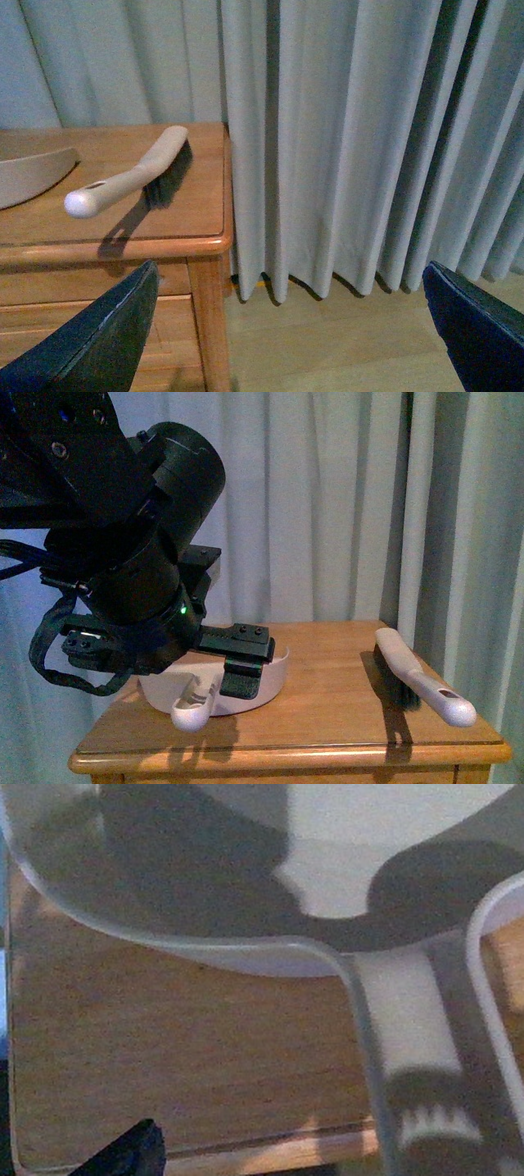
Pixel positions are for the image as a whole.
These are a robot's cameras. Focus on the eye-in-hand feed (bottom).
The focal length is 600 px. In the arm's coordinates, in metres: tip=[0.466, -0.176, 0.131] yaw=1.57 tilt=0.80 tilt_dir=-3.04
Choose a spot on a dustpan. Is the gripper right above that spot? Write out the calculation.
Dustpan: pixel (318, 787)
Spot straight below the gripper: (398, 1152)
Offset right in the image ≈ -0.028 m
Offset up in the image ≈ 0.134 m
Image right, in the arm's axes = (cos(yaw), sin(yaw)) = (cos(1.57), sin(1.57)) = (0.001, 1.000)
Image up, in the arm's axes = (-sin(yaw), cos(yaw)) = (-1.000, 0.001)
Move = offset right * image right + offset up * image up = -0.028 * (0.001, 1.000) + 0.134 * (-1.000, 0.001) = (-0.134, -0.028) m
Goal = tip + move = (0.466, -0.176) + (-0.134, -0.028) = (0.332, -0.204) m
Length of the move = sqrt((-0.134)^2 + (-0.028)^2) = 0.137 m
Lined up (within 0.02 m)? 0.137 >= 0.02, so no
